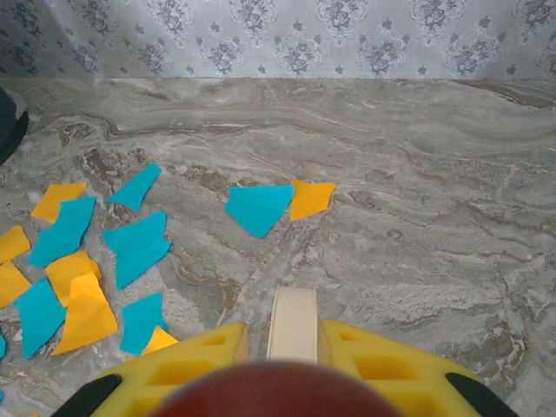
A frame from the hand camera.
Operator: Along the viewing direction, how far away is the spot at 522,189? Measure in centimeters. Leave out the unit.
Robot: 36.4
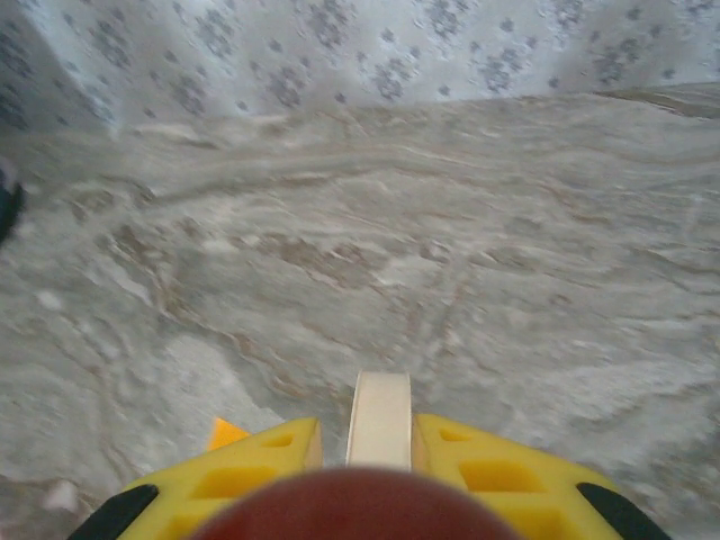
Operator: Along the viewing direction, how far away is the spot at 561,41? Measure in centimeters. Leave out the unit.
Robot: 43.6
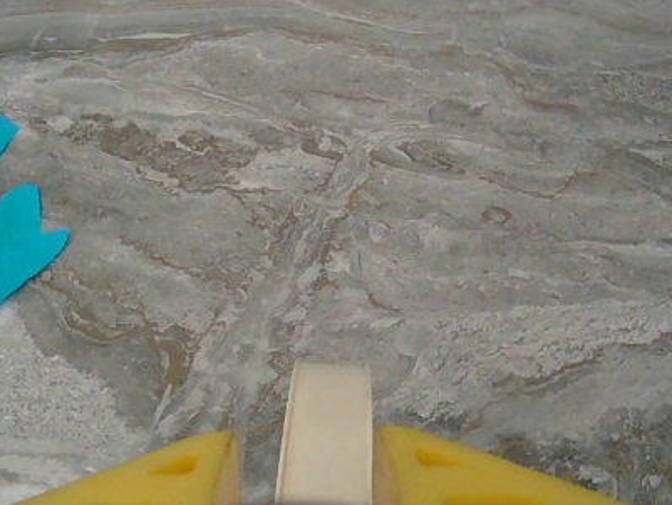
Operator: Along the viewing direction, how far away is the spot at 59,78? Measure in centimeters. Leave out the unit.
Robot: 41.9
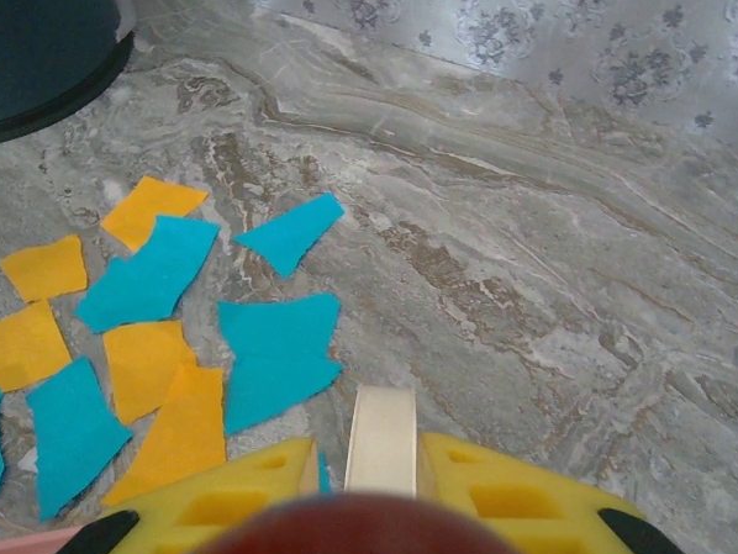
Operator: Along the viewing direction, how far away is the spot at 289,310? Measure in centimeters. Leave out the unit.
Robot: 28.9
